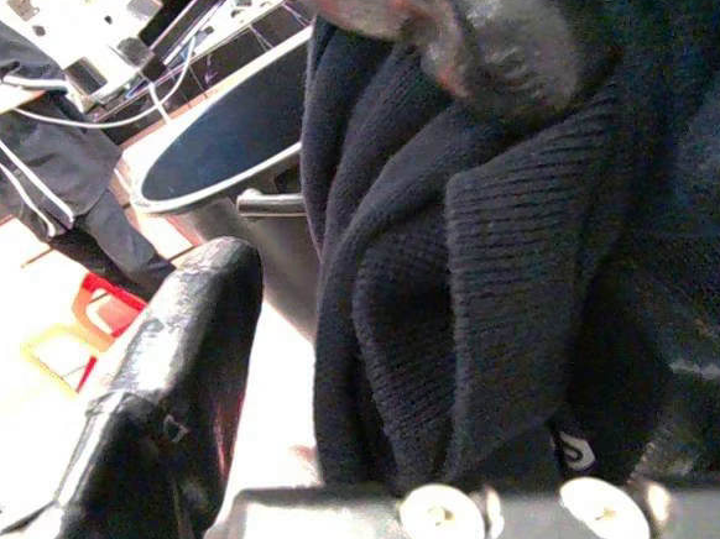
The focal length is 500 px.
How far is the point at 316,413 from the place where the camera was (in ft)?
0.28

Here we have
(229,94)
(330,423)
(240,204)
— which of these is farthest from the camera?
(229,94)

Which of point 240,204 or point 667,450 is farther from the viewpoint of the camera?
point 240,204

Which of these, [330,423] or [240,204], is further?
[240,204]

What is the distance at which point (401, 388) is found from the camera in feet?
0.24

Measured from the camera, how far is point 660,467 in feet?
0.21

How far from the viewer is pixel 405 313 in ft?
0.23

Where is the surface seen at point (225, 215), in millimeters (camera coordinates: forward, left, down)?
(286, 77, -31)

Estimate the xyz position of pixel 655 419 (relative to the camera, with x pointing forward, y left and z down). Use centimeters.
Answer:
(6.3, -3.7, 1.9)

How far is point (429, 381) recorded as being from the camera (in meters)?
0.07

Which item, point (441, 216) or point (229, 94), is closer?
point (441, 216)

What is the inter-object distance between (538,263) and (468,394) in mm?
19

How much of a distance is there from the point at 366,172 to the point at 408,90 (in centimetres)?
1.4

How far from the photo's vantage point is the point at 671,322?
0.211 feet

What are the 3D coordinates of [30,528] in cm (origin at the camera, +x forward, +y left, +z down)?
(5.4, 3.5, 2.8)

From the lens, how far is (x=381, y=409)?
0.07 m

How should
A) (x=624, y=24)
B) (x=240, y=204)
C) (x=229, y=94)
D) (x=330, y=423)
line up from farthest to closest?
(x=229, y=94) > (x=240, y=204) > (x=330, y=423) > (x=624, y=24)

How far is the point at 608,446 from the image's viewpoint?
0.07 metres

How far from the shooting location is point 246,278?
84 mm

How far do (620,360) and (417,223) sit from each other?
0.03m

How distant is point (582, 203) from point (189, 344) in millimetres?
51
